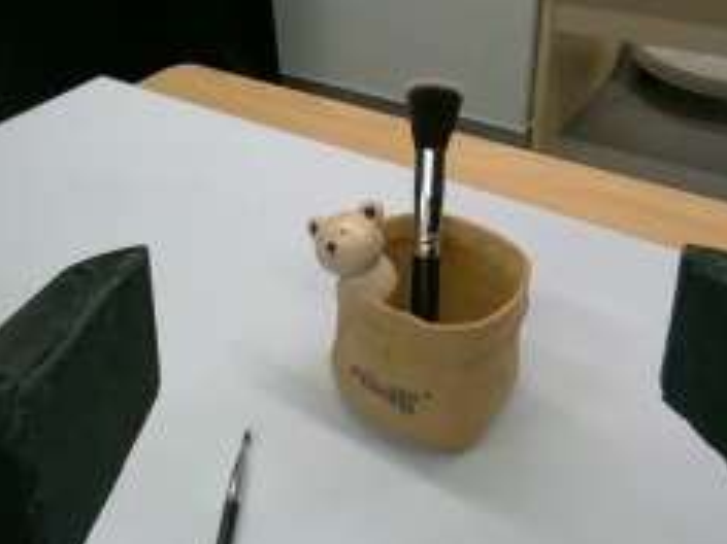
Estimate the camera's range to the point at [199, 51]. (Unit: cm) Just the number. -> 159.9
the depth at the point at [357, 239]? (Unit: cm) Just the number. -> 25.1
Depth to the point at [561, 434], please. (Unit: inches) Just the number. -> 11.7
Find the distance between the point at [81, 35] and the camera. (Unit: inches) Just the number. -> 56.3
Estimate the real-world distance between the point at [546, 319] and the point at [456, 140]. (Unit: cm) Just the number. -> 23.0
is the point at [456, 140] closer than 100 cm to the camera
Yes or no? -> Yes.
